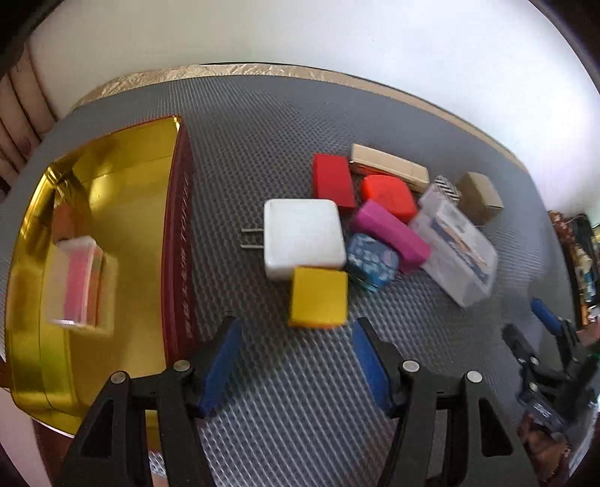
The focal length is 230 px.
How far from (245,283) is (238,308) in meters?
0.019

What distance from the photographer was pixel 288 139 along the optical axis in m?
0.230

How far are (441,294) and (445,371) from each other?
0.233ft

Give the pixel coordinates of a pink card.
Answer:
[77,281]

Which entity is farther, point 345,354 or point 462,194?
point 462,194

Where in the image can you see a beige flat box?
[390, 169]

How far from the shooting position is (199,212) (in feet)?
0.587

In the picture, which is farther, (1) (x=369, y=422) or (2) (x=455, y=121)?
(2) (x=455, y=121)

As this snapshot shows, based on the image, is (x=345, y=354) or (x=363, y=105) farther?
(x=363, y=105)

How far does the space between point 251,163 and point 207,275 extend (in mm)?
118

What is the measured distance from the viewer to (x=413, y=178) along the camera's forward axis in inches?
7.79

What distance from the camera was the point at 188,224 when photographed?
0.166m

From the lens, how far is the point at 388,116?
295 mm

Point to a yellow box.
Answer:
[319, 296]

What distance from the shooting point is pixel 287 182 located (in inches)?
8.01

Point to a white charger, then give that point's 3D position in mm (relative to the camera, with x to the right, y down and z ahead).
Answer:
(302, 238), at (4, -13, 144)

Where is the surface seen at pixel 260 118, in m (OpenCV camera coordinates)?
(-0.045, -0.172, 0.243)

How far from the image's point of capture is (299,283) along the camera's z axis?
0.132m

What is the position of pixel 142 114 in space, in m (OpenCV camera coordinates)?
(-0.230, -0.216, 0.235)

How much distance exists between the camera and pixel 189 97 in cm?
25.8

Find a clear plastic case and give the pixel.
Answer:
(455, 253)

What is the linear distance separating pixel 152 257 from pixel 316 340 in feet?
0.461

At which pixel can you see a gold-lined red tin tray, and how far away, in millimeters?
(175, 239), 132 millimeters
